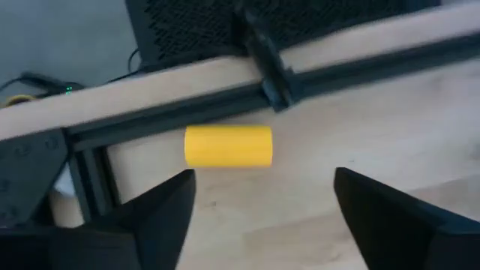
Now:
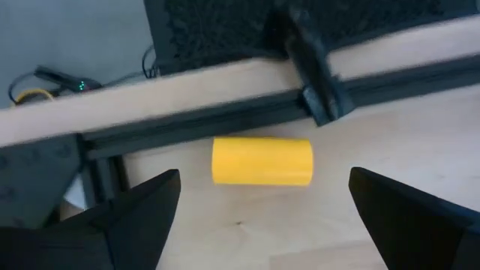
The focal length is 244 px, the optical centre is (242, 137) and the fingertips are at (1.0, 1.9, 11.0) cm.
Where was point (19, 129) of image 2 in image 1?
[10, 127]
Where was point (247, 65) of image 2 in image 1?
[217, 62]
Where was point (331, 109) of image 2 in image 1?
[286, 98]
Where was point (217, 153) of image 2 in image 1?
[190, 141]
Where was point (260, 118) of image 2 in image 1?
[226, 108]
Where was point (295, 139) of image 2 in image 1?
[258, 126]
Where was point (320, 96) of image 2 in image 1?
[276, 87]
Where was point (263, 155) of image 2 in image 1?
[228, 140]
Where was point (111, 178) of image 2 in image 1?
[96, 167]
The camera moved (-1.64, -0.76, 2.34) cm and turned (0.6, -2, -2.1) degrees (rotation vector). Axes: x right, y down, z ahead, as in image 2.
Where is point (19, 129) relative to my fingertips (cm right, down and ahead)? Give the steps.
Same point in image 1: (10, 127)
Lens distortion: small
Without the rotation = (10, 127) rotated by (-0.6, 2, 2.1) degrees = (26, 122)
Disparity in x = 26 - 19 = 7 px, too small to triangulate
Depth: about 17.7 cm
Right of the camera: about -16.4 cm
Down from the camera: about -0.6 cm
From the fingertips = (right, down, depth) - fingertips = (-16.4, -0.6, 17.7) - (1.0, 1.9, 11.0) = (-17.4, -2.5, 6.7) cm
Between the fingers? no
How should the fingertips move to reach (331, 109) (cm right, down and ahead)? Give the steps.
Same point in image 1: (286, 98)
Lens distortion: small
Without the rotation = (286, 98) rotated by (-0.6, 2, 2.1) degrees = (296, 102)
Disparity in x = 296 - 331 = -35 px
Pixels from centre = 296 - 242 = 54 px
Depth = (focal length * move right - pixels from centre * move ahead) / disparity = (244 * (-1.64) - 54 * 2.34) / (-35) = (-400.16 - 126.36) / (-35) = -526.52 / (-35) = 15.0 cm
Right of the camera = (x - centre x) * depth / focal length = (331 - 242) * 15.0 / 244 = 5.5 cm
Down from the camera = (y - centre y) * depth / focal length = (109 - 137) * 15.0 / 244 = -1.7 cm
From the fingertips = (right, down, depth) - fingertips = (5.5, -1.7, 15.0) - (1.0, 1.9, 11.0) = (4.5, -3.6, 4.0) cm
Between the fingers? no
